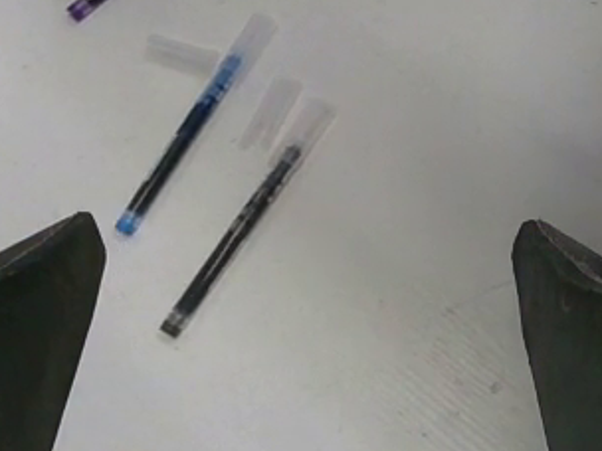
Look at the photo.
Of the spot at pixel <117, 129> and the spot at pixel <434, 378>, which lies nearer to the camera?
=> the spot at pixel <434, 378>
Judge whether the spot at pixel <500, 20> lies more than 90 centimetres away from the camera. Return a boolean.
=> false
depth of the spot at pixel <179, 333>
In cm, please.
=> 38.2 centimetres
